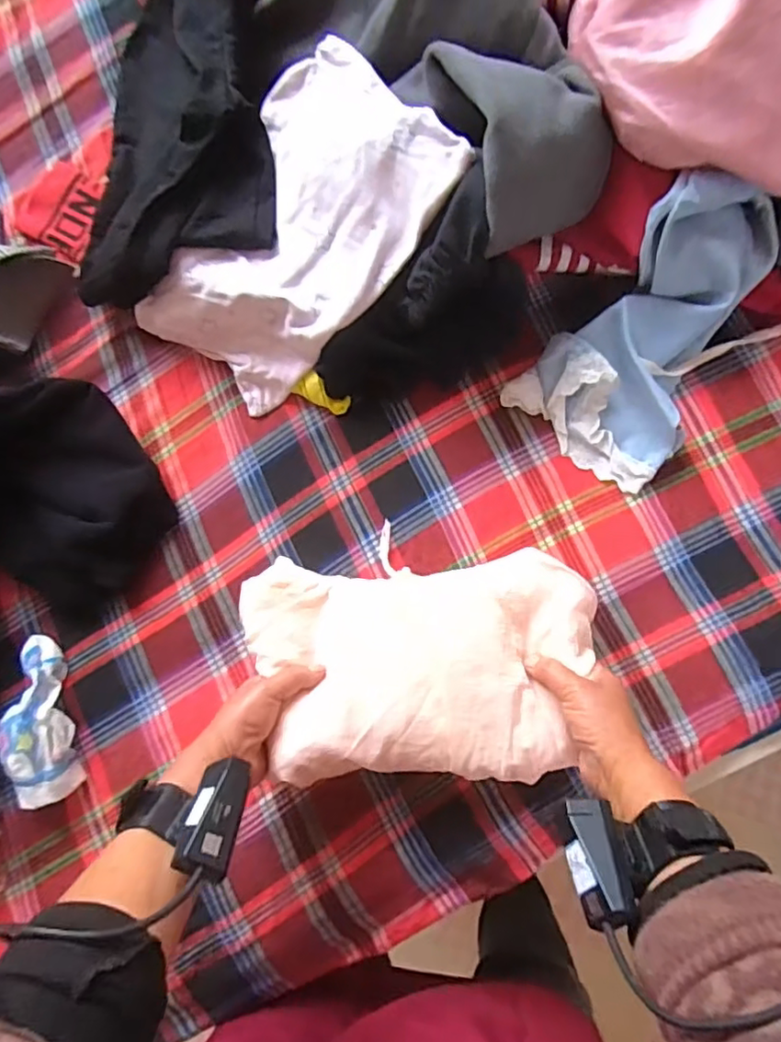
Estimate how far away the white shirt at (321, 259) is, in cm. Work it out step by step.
Endpoints: (360, 55), (144, 331)
True span ~ 32.9 cm
Span in the image = sqrt((360 - 144)**2 + (331 - 55)**2) = 350 px
Focal length ~ 600 px
Distance from the camera = focal length * true span / span in the image = 600 * 32.9 / 350 = 56.4 cm
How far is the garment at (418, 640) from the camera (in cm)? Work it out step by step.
Endpoints: (247, 651), (595, 651)
True span ~ 30.0 cm
Span in the image = 595 - 247 = 348 px
Distance from the camera = focal length * true span / span in the image = 600 * 30.0 / 348 = 51.7 cm
